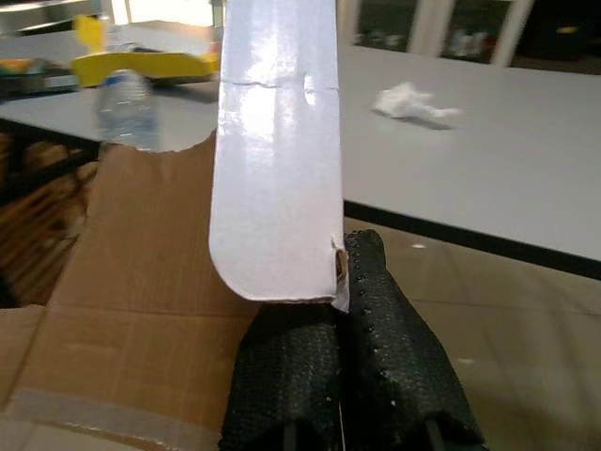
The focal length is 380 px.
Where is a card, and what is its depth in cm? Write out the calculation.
Position in the image: (277, 141)
Opposite edges: (215, 155), (340, 155)
Apparent size = 340 - 215 = 125 px
Physical size ≈ 2.5 cm
Depth = focal length * physical size / apparent size = 380 * 2.5 / 125 = 7.6 cm
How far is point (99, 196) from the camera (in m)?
0.19
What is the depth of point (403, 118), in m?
0.44
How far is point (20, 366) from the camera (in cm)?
15.8
